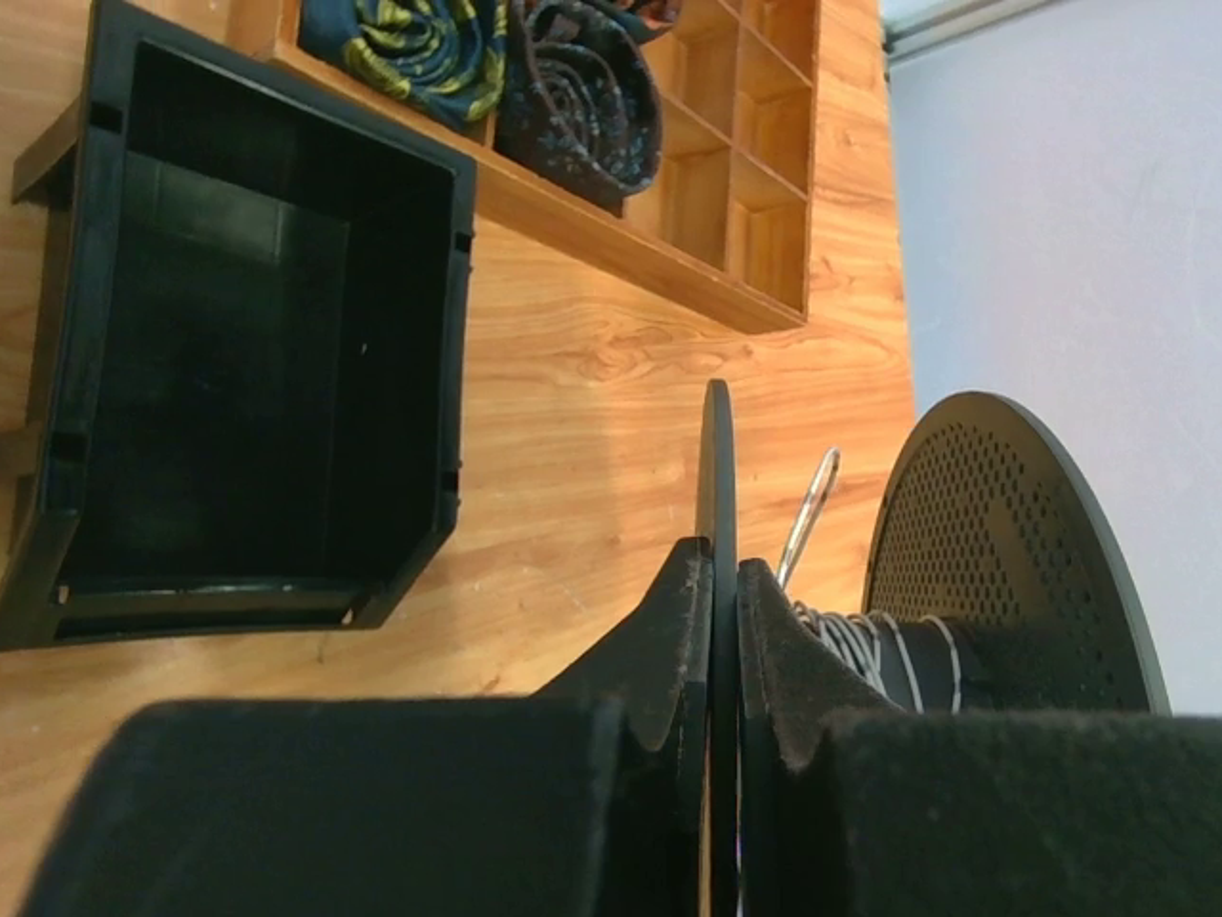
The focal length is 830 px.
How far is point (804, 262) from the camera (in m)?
0.56
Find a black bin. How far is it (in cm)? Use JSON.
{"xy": [230, 457], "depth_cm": 31.0}
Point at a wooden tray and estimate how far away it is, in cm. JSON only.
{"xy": [707, 237], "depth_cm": 49.7}
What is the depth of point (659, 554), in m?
0.50
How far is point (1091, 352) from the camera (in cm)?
76.3
